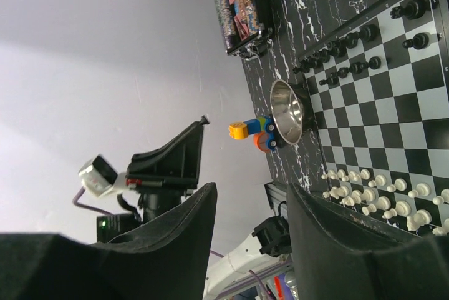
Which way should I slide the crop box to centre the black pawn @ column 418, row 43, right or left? right
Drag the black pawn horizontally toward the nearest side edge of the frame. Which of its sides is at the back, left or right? left
